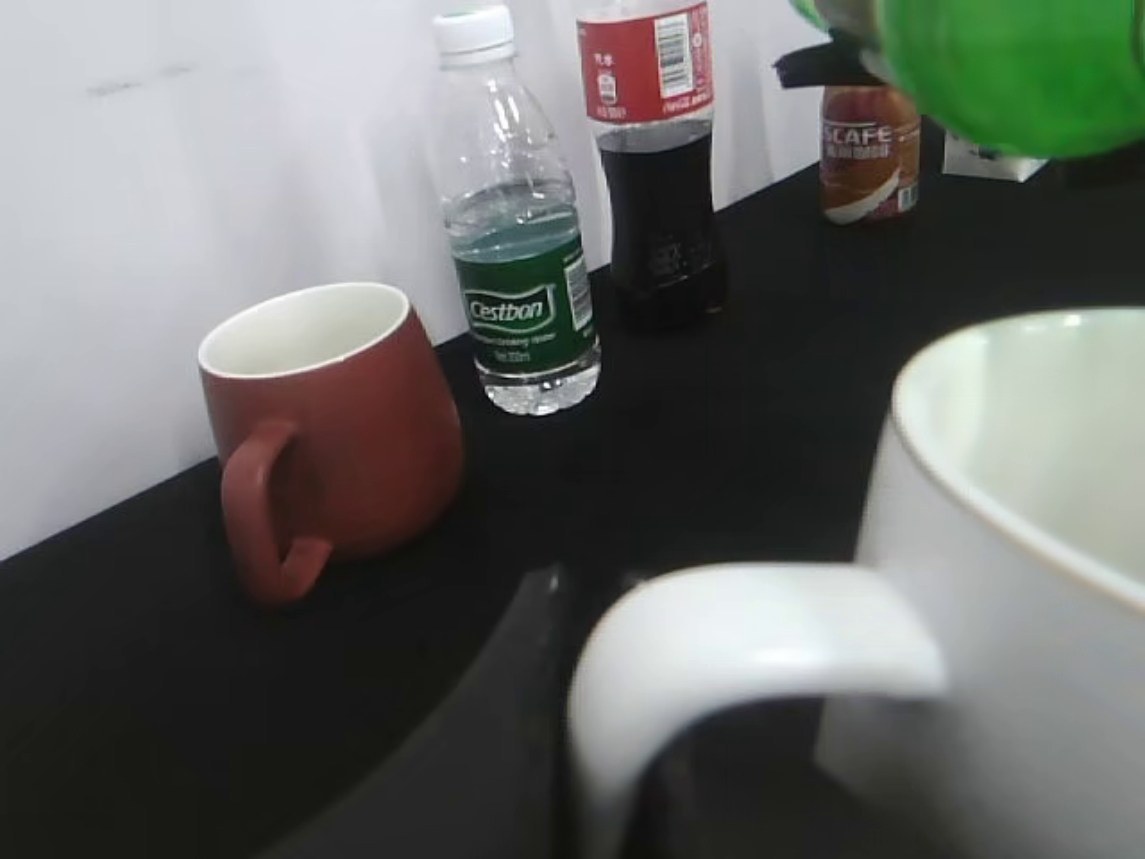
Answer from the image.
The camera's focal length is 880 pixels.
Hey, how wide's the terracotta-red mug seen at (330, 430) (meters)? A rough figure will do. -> Just about 0.08 meters.
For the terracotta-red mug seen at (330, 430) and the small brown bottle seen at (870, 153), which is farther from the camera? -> The small brown bottle lies farther out.
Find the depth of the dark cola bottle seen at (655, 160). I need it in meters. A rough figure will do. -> Somewhere near 0.38 meters.
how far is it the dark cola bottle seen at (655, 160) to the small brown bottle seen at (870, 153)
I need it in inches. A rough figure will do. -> Roughly 6 inches.
